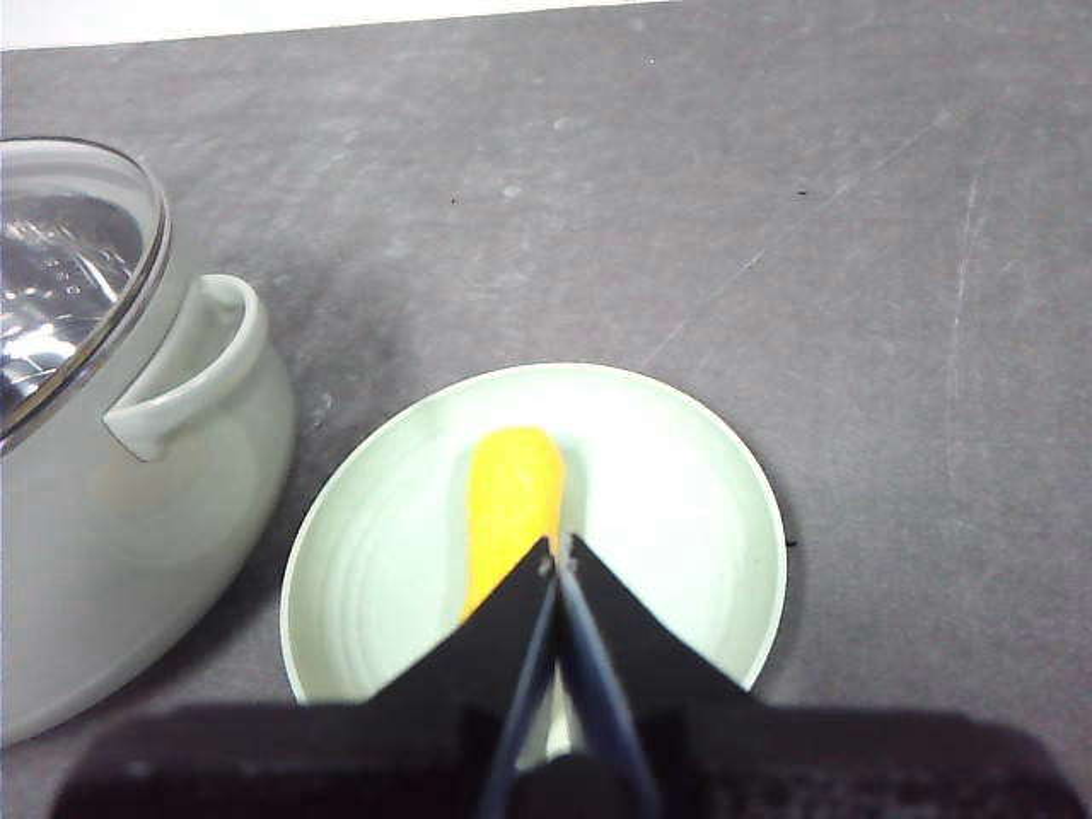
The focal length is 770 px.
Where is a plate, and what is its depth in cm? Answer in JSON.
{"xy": [683, 495], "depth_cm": 33.5}
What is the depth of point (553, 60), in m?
0.634
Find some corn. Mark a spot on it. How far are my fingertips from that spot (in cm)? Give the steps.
Where the fingertips would meet: pixel (558, 555), depth ≈ 13.4 cm
Corn: pixel (509, 495), depth ≈ 30.7 cm
Forward = object depth − fingertip depth = 30.7 − 13.4 = 17.3 cm
Right of the fingertips ≈ -2.0 cm
Down from the fingertips ≈ 0.9 cm
Distance = √(forward² + right² + down²) = √(17.3² + (-2.0)² + 0.9²) = 17.4 cm
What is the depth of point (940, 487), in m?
0.325
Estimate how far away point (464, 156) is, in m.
0.560
